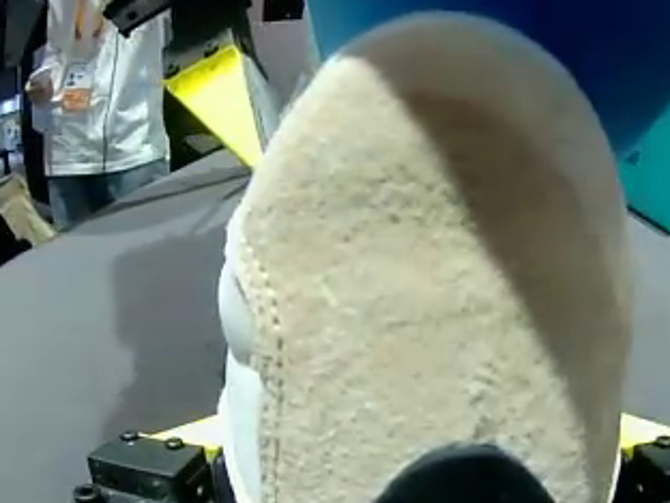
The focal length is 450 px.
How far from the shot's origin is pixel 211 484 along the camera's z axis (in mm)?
80

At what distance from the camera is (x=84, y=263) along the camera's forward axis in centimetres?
34.6

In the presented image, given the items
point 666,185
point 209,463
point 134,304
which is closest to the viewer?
point 209,463

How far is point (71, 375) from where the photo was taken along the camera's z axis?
0.655ft

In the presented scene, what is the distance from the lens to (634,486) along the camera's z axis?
6.4 cm

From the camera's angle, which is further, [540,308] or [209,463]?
[209,463]

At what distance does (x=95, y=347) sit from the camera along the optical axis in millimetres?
224

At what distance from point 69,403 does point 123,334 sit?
64 millimetres

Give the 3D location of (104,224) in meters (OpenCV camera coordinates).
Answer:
(-0.256, -0.028, 0.456)

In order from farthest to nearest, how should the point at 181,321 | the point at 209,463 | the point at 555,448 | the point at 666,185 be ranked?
the point at 666,185
the point at 181,321
the point at 209,463
the point at 555,448

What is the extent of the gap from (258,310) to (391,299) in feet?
0.056

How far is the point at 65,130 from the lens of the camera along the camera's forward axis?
97.0 centimetres

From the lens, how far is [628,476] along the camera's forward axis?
0.068 m

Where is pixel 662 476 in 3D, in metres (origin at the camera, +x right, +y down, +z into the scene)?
(0.054, 0.040, 0.056)

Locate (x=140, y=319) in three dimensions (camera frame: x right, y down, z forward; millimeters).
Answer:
(-117, 39, 253)

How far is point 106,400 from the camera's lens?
181mm

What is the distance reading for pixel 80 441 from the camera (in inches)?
6.10

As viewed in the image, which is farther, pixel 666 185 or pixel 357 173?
pixel 666 185

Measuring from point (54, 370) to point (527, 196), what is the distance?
240mm

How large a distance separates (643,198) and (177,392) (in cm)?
43.4

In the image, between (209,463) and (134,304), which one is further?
(134,304)

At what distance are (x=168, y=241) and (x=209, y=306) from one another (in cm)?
14.5

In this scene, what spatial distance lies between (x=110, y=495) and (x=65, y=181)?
1195 mm
